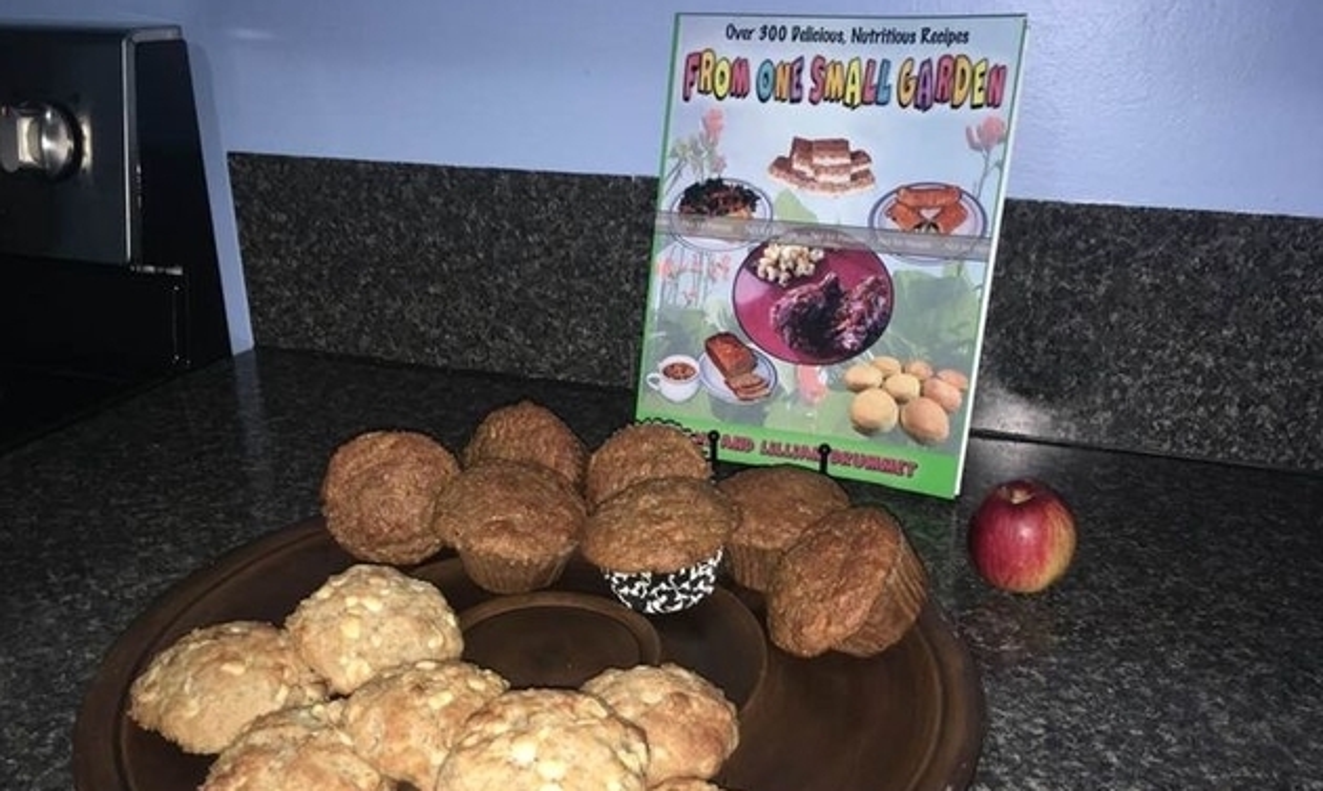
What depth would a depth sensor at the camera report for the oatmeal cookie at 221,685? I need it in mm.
Maybe 818 millimeters.
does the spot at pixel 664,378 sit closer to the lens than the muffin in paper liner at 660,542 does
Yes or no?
No
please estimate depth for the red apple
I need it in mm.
The camera is 924 millimeters from the red apple.
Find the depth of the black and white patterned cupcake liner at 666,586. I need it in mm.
That's 896 millimeters.
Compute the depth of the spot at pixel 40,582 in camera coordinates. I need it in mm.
About 955 millimeters.
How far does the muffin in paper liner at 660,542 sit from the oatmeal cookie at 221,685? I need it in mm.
~223 millimeters
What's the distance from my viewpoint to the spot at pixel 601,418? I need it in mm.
Around 1137 millimeters.
